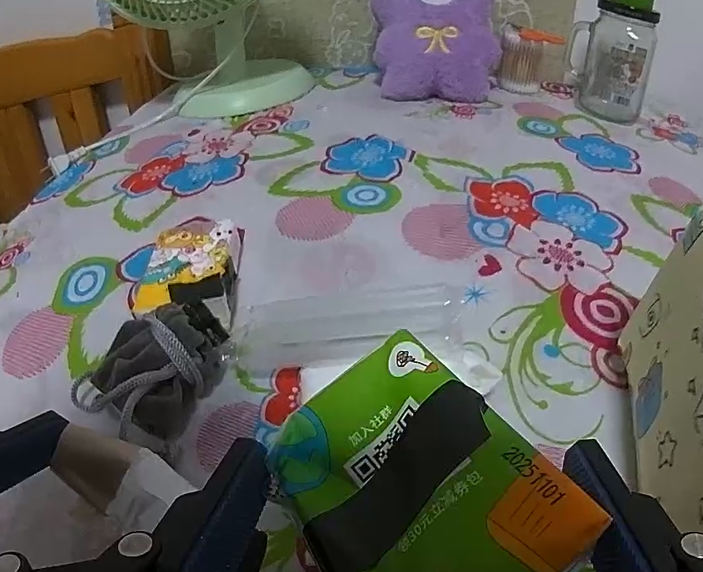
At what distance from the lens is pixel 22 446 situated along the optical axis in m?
0.131

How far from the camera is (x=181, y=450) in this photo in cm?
19.9

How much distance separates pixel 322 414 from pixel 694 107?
74.9 centimetres

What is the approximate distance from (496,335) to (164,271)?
7.18 inches

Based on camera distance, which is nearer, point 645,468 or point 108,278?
point 645,468

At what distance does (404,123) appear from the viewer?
0.457m

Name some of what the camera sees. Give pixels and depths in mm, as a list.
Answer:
- table (342, 222): 325 mm
- green tissue pack (444, 514): 86 mm

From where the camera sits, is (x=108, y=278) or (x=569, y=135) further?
(x=569, y=135)

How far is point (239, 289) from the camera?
279 mm

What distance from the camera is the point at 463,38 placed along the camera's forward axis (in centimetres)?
47.2

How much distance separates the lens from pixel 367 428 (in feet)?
0.364

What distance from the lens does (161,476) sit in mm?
148

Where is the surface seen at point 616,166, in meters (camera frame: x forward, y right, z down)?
(0.387, 0.238, -0.113)

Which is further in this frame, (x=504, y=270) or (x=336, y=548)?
(x=504, y=270)

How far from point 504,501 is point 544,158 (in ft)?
1.240

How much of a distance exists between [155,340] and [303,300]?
0.082 meters

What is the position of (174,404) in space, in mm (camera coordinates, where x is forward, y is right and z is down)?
(195, -77, 49)

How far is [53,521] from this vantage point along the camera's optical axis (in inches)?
6.72
